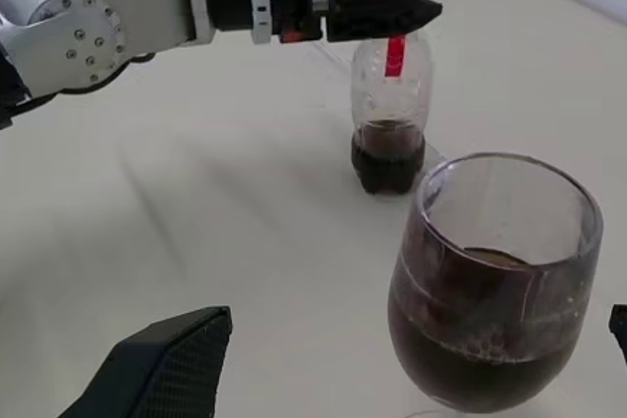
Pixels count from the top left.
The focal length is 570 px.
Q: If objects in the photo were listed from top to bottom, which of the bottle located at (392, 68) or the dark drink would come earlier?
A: The bottle.
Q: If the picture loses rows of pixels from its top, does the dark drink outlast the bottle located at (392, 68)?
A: Yes.
